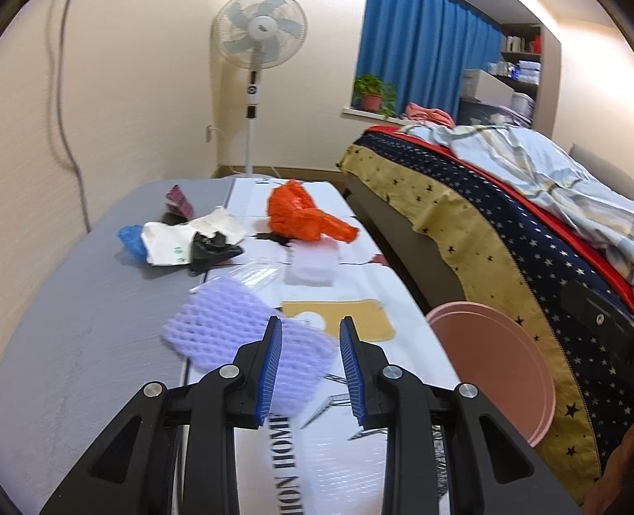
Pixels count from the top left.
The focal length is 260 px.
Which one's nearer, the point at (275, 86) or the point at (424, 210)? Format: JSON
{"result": "point at (424, 210)"}
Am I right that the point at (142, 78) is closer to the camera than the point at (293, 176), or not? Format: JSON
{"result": true}
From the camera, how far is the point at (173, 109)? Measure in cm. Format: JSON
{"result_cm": 60.2}
